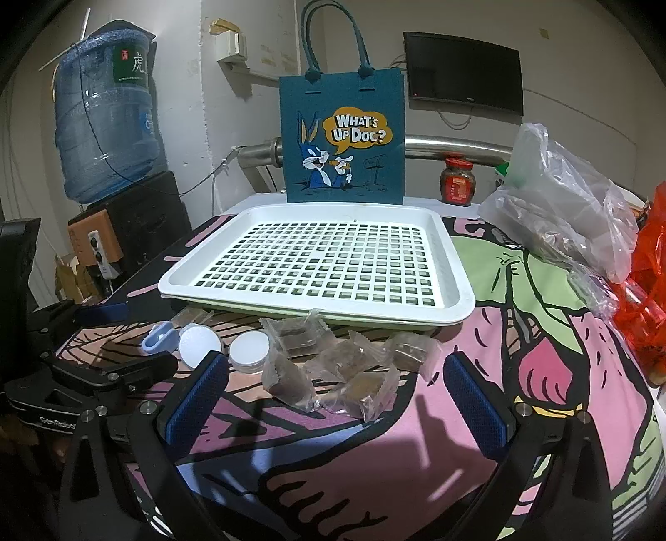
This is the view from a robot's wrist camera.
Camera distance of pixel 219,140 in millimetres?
Estimated at 511 mm.
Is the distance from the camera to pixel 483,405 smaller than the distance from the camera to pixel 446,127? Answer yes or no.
Yes.
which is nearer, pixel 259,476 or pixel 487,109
It looks like pixel 259,476 is nearer.
